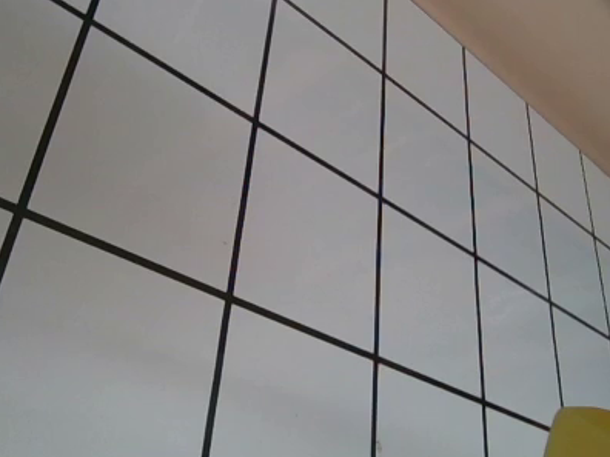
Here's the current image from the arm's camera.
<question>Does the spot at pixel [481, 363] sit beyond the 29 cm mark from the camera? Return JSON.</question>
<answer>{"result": true}</answer>
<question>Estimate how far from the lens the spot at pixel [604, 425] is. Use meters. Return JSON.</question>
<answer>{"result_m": 0.087}</answer>
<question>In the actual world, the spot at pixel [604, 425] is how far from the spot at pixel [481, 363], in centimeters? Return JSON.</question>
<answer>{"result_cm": 33.0}</answer>
